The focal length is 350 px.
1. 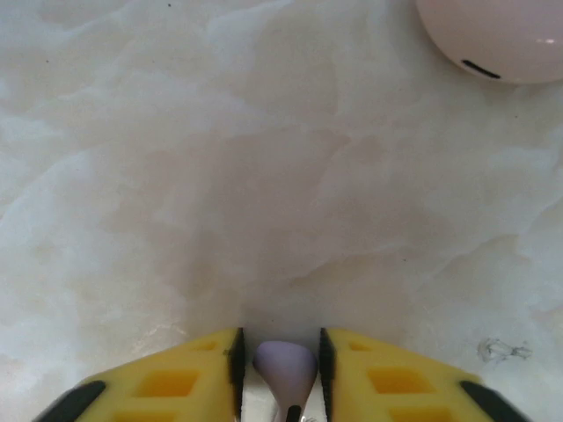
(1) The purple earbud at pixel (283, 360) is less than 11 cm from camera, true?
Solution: yes
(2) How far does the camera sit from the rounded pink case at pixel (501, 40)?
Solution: The estimated depth of the rounded pink case at pixel (501, 40) from the camera is 6.4 cm.
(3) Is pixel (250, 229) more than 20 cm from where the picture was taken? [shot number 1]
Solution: no
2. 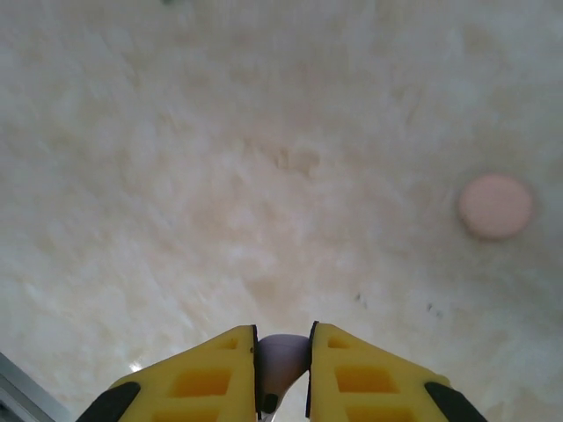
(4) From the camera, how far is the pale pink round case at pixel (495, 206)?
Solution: The distance from the camera to the pale pink round case at pixel (495, 206) is 25.2 cm.
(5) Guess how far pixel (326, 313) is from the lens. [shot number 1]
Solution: The distance between the lens and pixel (326, 313) is 9.1 cm.
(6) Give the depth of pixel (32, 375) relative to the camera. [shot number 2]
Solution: Along the camera's viewing axis, pixel (32, 375) is 29.6 cm out.
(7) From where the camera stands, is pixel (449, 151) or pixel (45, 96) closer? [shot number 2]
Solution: The nearer to the camera, of pixel (449, 151) and pixel (45, 96), is pixel (449, 151).
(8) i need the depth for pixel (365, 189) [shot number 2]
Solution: Relative to the camera, pixel (365, 189) sits at a depth of 29.2 cm.
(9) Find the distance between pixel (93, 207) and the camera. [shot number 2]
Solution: Looking through the camera, pixel (93, 207) is about 33.3 cm away.
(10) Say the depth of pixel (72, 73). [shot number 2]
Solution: Relative to the camera, pixel (72, 73) sits at a depth of 38.6 cm.
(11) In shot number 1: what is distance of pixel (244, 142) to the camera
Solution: Looking through the camera, pixel (244, 142) is about 8.5 cm away.
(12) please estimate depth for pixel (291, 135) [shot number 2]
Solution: Pixel (291, 135) lies at roughly 31.8 cm from the camera.
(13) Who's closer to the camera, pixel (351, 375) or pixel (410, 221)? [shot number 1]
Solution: Of pixel (351, 375) and pixel (410, 221), the lower depth value goes to pixel (351, 375).
